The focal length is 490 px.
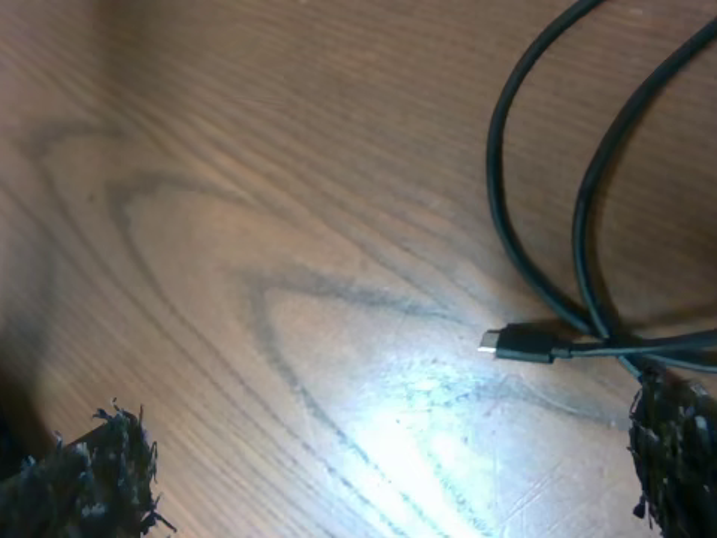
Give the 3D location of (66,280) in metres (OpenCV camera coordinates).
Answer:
(-0.178, 0.007, 0.301)

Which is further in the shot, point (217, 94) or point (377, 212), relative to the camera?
point (217, 94)

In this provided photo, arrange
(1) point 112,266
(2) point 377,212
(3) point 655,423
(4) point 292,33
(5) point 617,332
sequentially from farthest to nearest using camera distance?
(1) point 112,266 → (4) point 292,33 → (2) point 377,212 → (5) point 617,332 → (3) point 655,423

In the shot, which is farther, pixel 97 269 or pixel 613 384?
pixel 97 269

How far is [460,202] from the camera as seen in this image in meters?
0.193

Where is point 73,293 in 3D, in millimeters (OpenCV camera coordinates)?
(-171, 15, 297)

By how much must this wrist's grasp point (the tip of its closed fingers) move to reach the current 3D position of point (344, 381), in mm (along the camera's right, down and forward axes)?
(-9, 15, 118)

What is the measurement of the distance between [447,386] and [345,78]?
14.1cm

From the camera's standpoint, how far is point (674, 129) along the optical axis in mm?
160

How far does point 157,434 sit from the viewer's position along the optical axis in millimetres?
262

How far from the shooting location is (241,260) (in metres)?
0.241

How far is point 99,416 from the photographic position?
28.3cm

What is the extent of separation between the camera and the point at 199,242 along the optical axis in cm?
25.4

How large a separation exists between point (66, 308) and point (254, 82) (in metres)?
0.181

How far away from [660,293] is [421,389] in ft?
0.309

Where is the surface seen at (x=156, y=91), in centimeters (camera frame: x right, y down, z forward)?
(-11.3, -9.9, 27.2)

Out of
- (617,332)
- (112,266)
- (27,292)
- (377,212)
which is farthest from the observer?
(27,292)

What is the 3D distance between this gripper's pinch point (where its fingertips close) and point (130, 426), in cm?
4.6

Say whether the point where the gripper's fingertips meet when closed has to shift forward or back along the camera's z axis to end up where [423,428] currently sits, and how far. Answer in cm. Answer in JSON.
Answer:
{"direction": "forward", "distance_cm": 10.1}

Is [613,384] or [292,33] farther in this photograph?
[292,33]

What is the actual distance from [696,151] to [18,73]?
39.6 centimetres

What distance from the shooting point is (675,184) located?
0.159 metres

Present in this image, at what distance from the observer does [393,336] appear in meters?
0.204

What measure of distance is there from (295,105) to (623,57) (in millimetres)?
139

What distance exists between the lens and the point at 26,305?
12.49 inches

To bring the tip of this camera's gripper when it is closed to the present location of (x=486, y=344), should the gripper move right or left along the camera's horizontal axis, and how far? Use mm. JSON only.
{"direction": "right", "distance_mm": 46}

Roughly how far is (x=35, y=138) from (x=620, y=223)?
347mm
